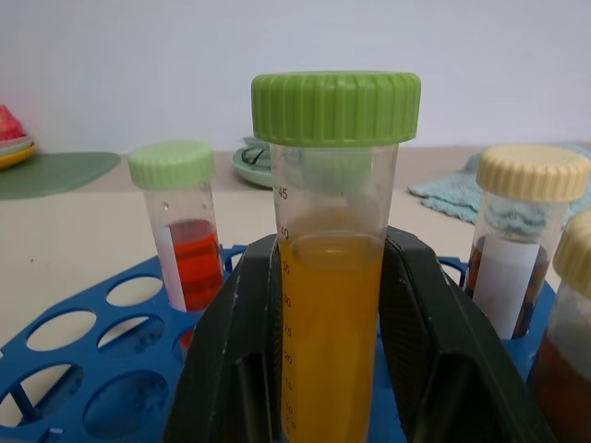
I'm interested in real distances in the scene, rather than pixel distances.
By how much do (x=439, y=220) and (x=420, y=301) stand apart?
317 millimetres

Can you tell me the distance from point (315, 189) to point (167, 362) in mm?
109

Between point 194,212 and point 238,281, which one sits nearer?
point 238,281

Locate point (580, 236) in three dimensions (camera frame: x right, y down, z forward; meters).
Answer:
(0.075, 0.004, 0.093)

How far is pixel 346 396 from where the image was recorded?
0.090m

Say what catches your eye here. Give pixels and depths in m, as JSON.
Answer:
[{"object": "yellow-orange tube", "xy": [332, 278], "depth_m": 0.078}]

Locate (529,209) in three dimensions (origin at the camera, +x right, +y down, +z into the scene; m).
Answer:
(0.088, -0.004, 0.133)

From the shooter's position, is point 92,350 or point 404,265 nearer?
point 404,265

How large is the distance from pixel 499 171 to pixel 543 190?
0.016 metres

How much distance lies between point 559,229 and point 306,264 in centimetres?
11.2

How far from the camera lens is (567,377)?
101mm

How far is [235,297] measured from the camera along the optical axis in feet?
0.223

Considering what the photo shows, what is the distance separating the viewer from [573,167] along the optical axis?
4.90 inches

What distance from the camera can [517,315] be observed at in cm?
15.1

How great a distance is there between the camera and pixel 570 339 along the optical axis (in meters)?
0.099

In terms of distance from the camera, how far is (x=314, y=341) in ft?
0.281

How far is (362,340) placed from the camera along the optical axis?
0.284 ft
